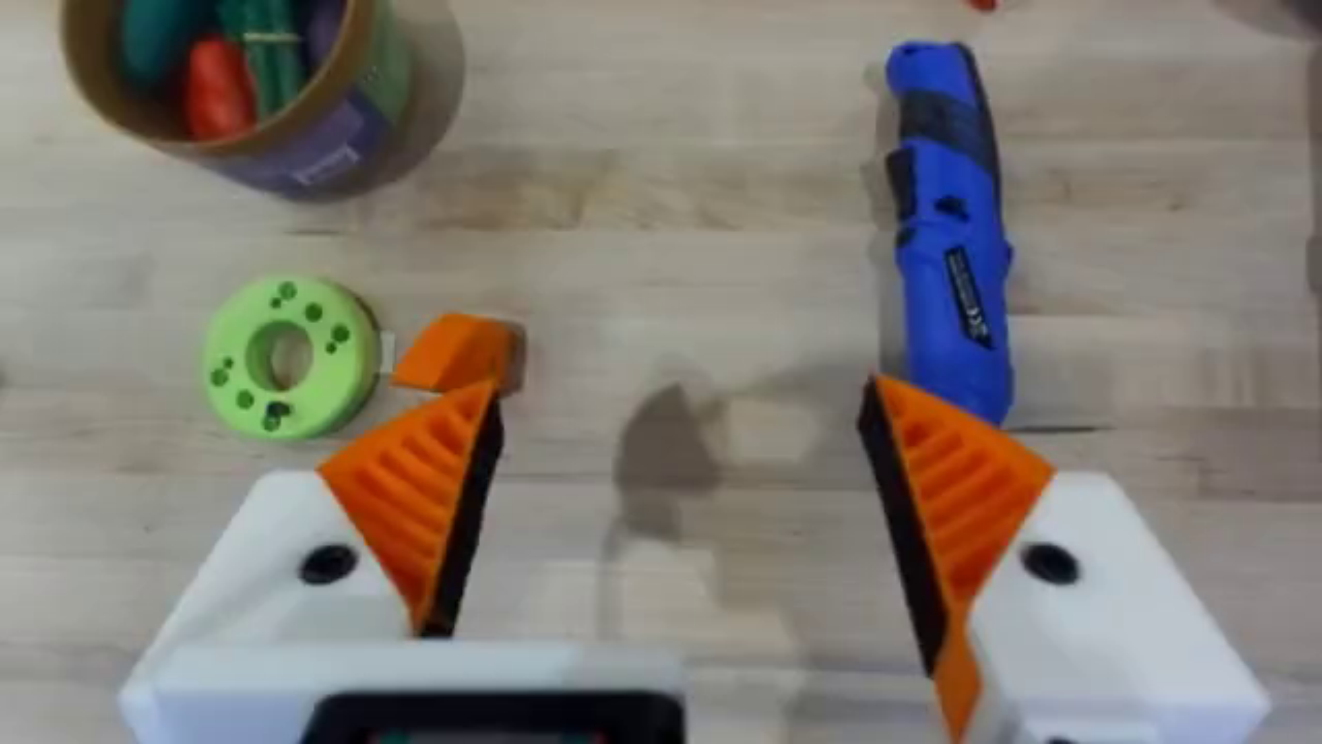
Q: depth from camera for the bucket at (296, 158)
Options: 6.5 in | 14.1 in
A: 14.1 in
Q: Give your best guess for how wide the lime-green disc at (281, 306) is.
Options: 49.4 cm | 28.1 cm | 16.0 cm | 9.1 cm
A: 9.1 cm
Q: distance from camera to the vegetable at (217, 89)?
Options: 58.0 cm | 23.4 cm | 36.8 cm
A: 36.8 cm
